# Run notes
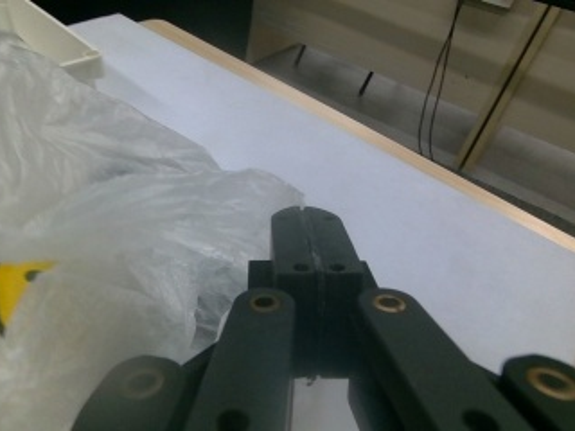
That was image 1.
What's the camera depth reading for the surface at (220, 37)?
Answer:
1.4 metres
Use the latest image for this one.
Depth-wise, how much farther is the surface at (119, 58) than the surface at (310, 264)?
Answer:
0.5 metres
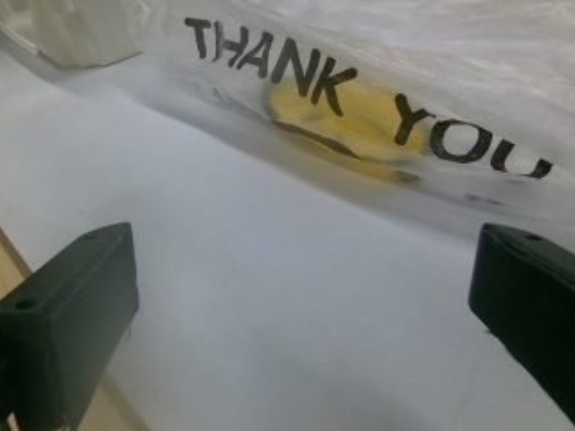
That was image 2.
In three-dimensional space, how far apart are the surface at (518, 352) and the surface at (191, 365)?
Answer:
0.1 metres
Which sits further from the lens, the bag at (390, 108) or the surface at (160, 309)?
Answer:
the bag at (390, 108)
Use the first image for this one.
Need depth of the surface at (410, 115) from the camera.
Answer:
1.7 metres
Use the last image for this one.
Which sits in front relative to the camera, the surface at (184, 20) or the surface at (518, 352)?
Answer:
the surface at (518, 352)
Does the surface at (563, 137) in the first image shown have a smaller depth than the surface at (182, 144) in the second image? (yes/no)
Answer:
no
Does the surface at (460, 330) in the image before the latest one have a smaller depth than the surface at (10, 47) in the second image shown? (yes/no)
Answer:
yes
